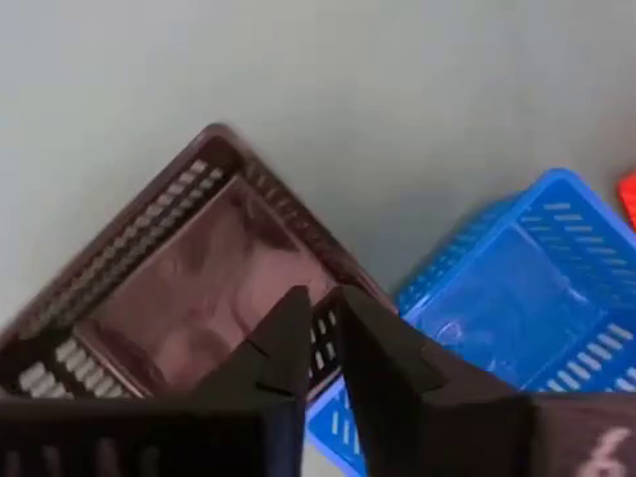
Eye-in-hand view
Prompt: Measure how far the spot at <21, 305> and the blue basket at pixel <533, 305> are from each other.
Response: 28.5 cm.

Prompt: From the camera, how far is the blue basket at pixel <533, 305>?
Response: 24.0 cm.

Prompt: Please tell me the depth of the spot at <146, 138> as seen from the camera.
Response: 22.5 cm.

Prompt: How far apart are the spot at <146, 138> and the spot at <138, 354> in real space, point to point?
Response: 11.9 cm.

Prompt: Is the distance from the camera to the spot at <447, 276> greater than the distance to the spot at <286, 175>?
Response: No.

